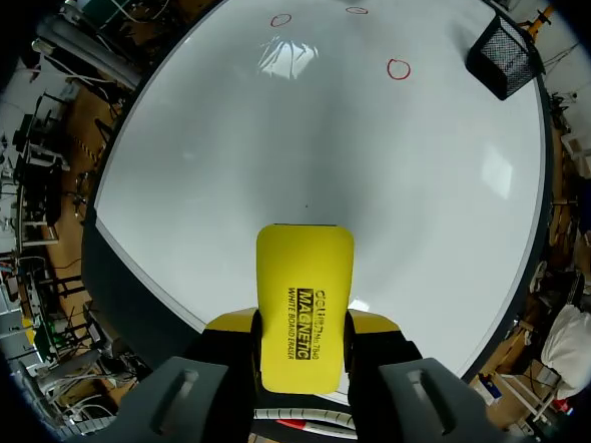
> Of the two, point (429, 158) and the eraser at (303, 296), which one is farther back? Answer in a sentence.
Between point (429, 158) and the eraser at (303, 296), the greater distance from the camera belongs to point (429, 158).
> Camera distance of point (136, 205), in millimeters? Answer in a sentence.
In this image, the depth of point (136, 205) is roughly 210 mm.
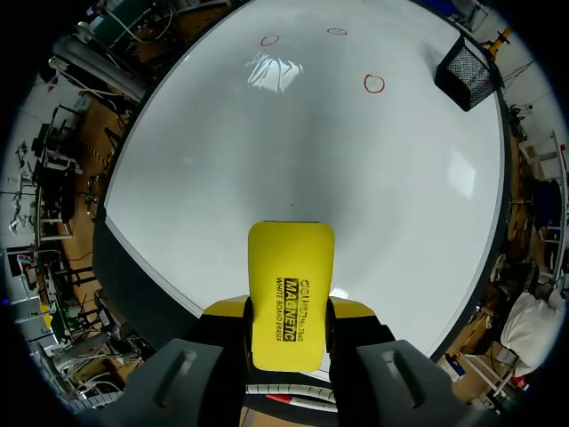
> Of the two, the yellow eraser at (289, 294) and point (382, 303), which one is farther back? Answer in a sentence.
Between the yellow eraser at (289, 294) and point (382, 303), the greater distance from the camera belongs to point (382, 303).
> Camera distance of point (311, 218), in millimeters? Answer in a sentence.
In this image, the depth of point (311, 218) is roughly 178 mm.
